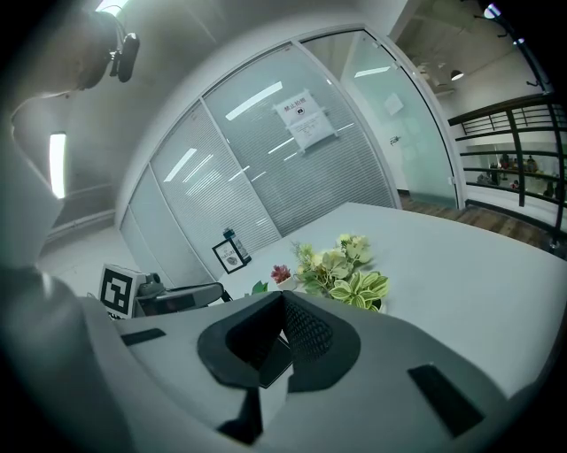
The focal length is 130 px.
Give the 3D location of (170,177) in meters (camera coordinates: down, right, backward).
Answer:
(-0.594, -1.361, -1.281)

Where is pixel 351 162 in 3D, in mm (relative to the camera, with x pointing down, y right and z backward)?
(-528, 559, -970)

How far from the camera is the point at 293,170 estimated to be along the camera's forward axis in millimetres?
1065

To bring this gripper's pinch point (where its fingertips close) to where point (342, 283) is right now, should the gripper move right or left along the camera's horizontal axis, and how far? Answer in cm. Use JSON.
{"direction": "right", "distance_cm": 10.4}

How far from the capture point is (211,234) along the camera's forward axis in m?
1.38

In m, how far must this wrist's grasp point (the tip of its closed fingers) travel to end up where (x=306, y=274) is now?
0.23

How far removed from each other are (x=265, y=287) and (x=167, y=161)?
1.89 metres

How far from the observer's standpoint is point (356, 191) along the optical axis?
102.9cm

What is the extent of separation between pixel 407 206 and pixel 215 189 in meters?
2.61

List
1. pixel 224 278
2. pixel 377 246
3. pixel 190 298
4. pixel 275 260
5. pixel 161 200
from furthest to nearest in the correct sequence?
1. pixel 161 200
2. pixel 224 278
3. pixel 275 260
4. pixel 377 246
5. pixel 190 298

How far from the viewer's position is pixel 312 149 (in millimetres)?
990

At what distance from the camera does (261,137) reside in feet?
3.35

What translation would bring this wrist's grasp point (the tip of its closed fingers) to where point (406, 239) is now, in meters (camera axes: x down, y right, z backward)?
(-0.019, 0.331, -0.172)

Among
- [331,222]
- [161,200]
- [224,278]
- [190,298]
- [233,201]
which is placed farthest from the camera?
[161,200]

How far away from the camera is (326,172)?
1027mm

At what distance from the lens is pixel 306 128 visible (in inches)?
37.02

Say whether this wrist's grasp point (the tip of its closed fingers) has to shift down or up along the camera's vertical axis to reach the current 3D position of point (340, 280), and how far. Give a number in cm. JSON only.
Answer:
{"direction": "down", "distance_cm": 4.2}

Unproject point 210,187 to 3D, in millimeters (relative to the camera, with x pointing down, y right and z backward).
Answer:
(-397, -735, -1225)

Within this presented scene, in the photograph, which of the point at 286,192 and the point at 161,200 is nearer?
the point at 286,192

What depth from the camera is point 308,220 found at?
1.17 meters

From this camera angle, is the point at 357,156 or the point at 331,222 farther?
the point at 357,156

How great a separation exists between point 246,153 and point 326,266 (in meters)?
1.16

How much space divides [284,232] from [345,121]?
1103 millimetres

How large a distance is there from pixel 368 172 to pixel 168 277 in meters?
3.12

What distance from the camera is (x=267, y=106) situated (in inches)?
36.59

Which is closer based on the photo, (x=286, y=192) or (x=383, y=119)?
(x=286, y=192)

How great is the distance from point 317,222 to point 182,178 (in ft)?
4.99
